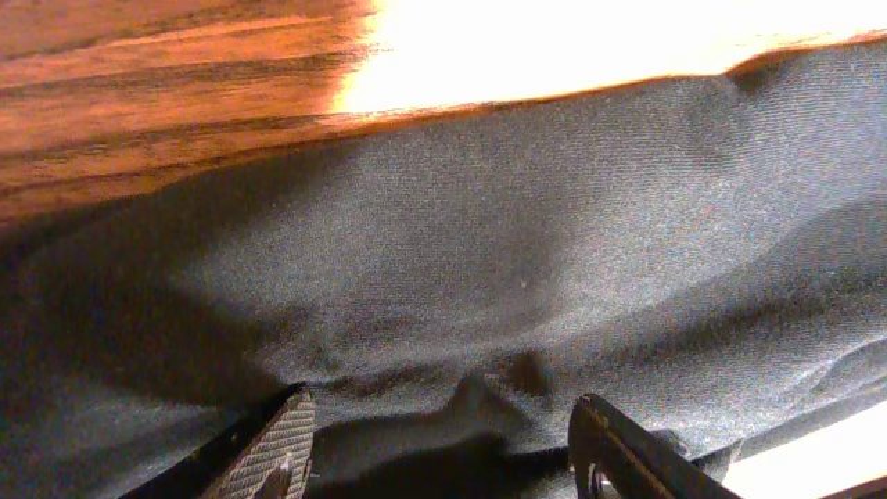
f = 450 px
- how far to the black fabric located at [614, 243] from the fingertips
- around 2.2 in
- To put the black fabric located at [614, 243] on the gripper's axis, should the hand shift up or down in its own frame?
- up
